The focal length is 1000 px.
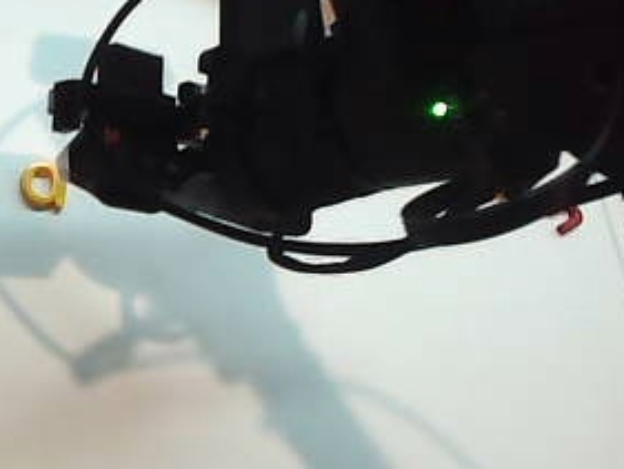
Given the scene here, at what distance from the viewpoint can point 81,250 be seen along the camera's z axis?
0.496 meters

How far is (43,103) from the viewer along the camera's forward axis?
515mm

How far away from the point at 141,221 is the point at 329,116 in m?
0.219

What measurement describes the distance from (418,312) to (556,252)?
0.126 m

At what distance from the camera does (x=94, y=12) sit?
553mm

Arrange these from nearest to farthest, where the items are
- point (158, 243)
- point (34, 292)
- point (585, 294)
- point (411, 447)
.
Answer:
point (34, 292) → point (158, 243) → point (411, 447) → point (585, 294)

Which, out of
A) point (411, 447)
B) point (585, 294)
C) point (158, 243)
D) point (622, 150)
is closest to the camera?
point (622, 150)

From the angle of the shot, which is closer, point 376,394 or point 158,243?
point 158,243

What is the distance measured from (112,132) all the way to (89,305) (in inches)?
6.39

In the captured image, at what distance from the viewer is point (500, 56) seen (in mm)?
268

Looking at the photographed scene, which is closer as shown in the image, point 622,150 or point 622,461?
point 622,150

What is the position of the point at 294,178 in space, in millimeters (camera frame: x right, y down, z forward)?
(-6, -19, 341)

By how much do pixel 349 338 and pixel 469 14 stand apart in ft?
1.016

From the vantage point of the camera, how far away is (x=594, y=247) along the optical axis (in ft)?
2.264

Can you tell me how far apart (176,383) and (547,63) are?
11.68 inches

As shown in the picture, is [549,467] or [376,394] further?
[549,467]

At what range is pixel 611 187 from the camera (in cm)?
25.5

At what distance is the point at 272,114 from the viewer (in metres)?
0.339

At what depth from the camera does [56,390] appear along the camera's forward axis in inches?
18.27

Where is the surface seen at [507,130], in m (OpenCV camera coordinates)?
(0.050, -0.027, 0.267)

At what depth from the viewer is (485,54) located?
27.3 cm

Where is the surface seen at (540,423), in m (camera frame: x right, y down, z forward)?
(0.131, 0.109, 0.610)

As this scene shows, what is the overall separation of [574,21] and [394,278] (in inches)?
13.80
